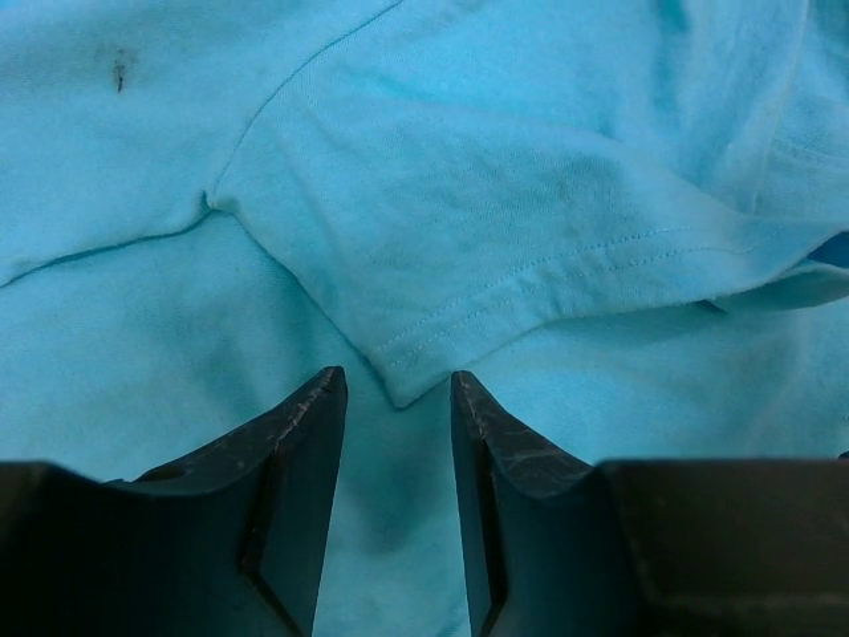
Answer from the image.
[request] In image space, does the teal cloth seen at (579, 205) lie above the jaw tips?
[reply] Yes
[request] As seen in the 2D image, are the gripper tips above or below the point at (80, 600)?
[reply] Above
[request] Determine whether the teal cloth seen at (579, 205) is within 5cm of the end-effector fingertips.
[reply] No
